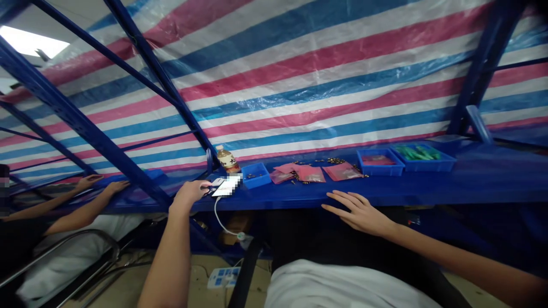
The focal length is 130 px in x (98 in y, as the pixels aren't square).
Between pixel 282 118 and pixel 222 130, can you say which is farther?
pixel 222 130

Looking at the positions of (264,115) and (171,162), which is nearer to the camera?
(264,115)

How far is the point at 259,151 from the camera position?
78.8 centimetres

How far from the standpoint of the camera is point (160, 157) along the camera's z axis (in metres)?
0.89

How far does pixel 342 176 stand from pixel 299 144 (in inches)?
13.34

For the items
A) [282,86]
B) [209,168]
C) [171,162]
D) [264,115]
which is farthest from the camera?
[171,162]

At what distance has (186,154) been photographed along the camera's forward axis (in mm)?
831

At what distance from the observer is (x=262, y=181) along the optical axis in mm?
483

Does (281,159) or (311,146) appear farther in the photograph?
(281,159)

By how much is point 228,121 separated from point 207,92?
0.19 meters

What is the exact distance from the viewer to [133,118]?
2.721 feet

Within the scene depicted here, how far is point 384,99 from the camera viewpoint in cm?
54.5

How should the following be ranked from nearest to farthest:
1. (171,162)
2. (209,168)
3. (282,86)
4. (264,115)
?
(282,86) < (264,115) < (209,168) < (171,162)

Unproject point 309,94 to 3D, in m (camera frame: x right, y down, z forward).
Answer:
(0.153, -0.340, 0.574)

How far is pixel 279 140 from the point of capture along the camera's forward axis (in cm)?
75.0

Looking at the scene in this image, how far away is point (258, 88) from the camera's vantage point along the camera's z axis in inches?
23.88

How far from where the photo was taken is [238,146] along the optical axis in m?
0.80

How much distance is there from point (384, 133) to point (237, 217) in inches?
41.36

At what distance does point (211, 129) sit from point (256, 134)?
26.0cm

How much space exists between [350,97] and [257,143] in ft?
1.67

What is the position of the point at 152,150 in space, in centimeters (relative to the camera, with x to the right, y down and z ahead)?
(-77.0, -3.6, 85.5)

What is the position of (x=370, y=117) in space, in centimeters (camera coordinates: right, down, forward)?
(43.7, -22.6, 60.5)

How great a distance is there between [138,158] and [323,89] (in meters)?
1.24
